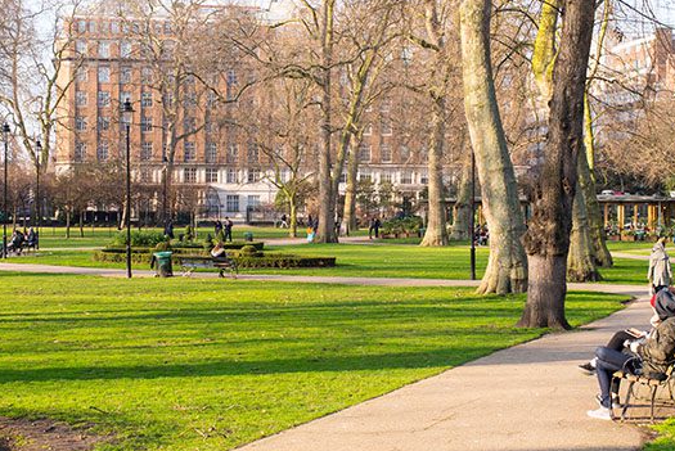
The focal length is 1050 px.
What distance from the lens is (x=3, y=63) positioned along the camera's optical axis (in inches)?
2201

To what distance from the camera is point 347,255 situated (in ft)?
136

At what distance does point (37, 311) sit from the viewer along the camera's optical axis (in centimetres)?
1880

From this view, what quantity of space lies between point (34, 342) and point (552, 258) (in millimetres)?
7374

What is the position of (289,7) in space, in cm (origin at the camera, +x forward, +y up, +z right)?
(5178, 1080, -235)

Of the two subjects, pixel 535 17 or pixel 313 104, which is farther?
pixel 313 104

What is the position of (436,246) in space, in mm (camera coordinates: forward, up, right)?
(51245, -992, 4802)

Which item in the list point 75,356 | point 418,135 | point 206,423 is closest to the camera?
point 206,423

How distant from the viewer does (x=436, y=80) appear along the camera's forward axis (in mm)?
43763

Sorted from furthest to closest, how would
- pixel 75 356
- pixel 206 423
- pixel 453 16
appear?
1. pixel 453 16
2. pixel 75 356
3. pixel 206 423

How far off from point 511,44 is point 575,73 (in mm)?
17620

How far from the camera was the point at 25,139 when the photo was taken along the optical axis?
63765mm

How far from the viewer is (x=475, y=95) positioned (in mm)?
19900

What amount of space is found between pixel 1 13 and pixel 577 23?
29.6m

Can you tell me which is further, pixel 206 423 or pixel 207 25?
pixel 207 25

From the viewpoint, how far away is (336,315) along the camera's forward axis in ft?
59.6

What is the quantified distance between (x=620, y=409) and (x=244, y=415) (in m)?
3.24

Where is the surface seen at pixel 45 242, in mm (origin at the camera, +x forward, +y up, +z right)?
(56125, -887, -15585)

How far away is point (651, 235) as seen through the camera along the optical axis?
61787 mm

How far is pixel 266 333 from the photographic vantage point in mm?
15350

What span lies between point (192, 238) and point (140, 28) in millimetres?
21334

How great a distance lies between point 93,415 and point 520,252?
13500 millimetres

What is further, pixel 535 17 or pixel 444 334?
pixel 535 17
